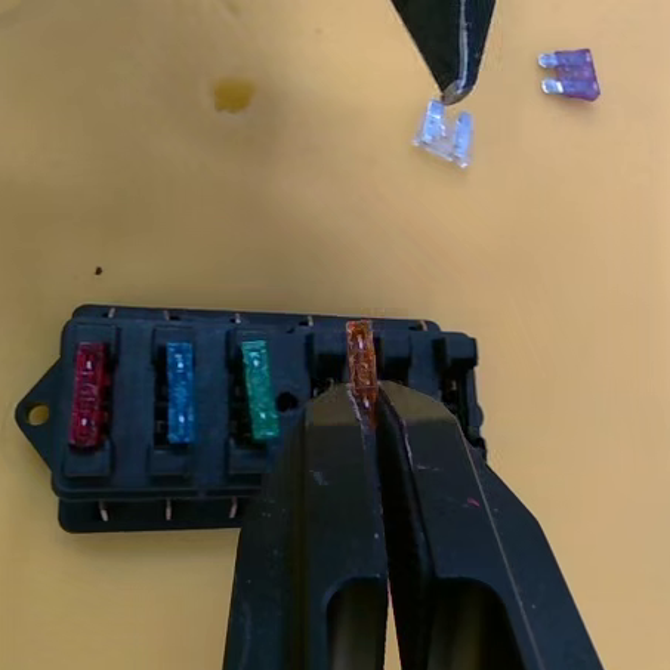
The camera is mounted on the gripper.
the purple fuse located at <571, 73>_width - 1.9 cm.
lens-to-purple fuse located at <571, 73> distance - 19.5 cm.
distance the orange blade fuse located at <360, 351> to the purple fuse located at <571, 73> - 15.2 cm.
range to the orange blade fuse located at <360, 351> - 10.6 cm.
